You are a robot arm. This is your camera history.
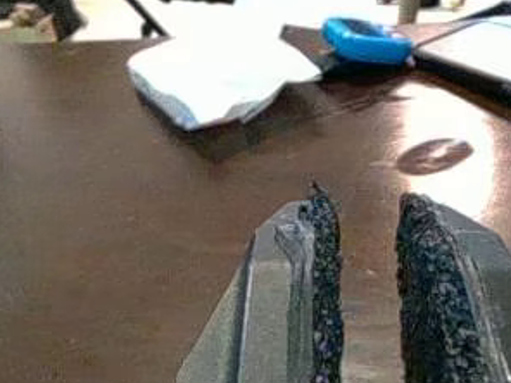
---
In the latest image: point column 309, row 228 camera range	9 centimetres.
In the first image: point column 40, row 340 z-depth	33 centimetres.
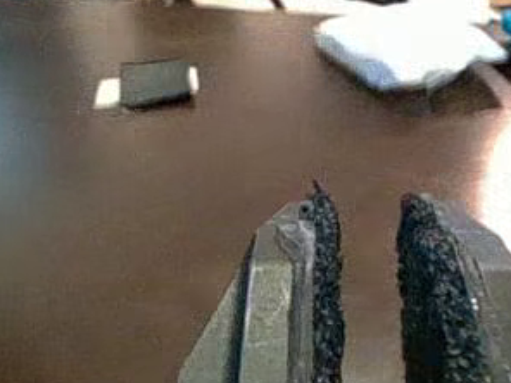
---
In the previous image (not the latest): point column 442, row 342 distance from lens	8 centimetres.
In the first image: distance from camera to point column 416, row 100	45 centimetres.
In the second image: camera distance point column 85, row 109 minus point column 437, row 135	10 centimetres.
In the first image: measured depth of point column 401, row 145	41 centimetres.
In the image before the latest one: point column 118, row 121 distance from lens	51 centimetres.
